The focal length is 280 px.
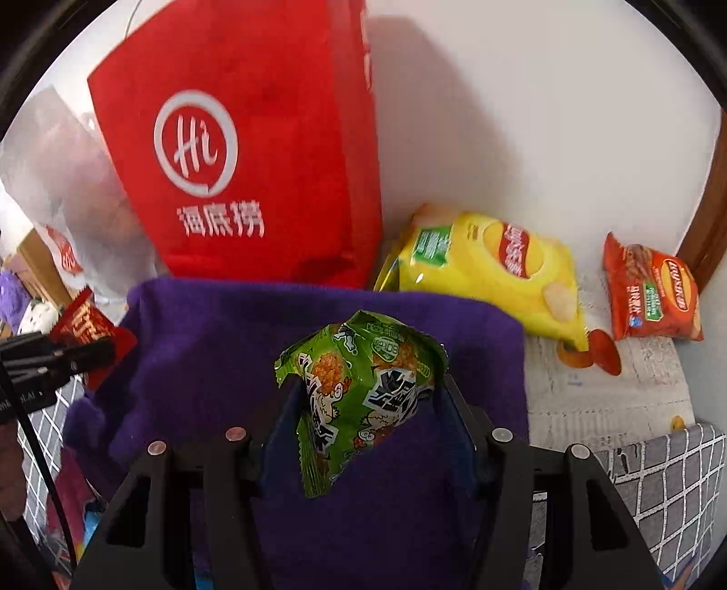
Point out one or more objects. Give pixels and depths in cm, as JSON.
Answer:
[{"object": "green snack packet", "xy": [359, 399], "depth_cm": 8.9}, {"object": "purple towel", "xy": [227, 346], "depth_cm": 21.0}]

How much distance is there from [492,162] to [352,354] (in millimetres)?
238

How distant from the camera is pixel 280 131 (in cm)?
13.0

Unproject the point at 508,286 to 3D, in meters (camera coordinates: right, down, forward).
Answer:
(0.109, -0.018, 0.200)

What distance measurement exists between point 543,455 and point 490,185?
254 millimetres

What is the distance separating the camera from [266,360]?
7.91 inches

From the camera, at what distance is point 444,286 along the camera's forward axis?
204 mm

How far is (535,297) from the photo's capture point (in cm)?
19.6

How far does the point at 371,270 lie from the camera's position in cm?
23.9

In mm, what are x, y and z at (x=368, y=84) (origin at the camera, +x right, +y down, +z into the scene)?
(0, -166, 158)

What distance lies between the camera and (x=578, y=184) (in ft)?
0.70

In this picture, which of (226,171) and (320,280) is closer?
(226,171)

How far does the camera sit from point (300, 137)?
132mm

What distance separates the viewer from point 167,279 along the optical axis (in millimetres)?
230

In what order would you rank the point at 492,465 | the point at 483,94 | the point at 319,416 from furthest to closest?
the point at 483,94 → the point at 319,416 → the point at 492,465

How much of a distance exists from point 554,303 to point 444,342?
0.337 ft

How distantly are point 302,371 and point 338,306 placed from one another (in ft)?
0.34

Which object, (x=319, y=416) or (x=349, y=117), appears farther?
(x=349, y=117)
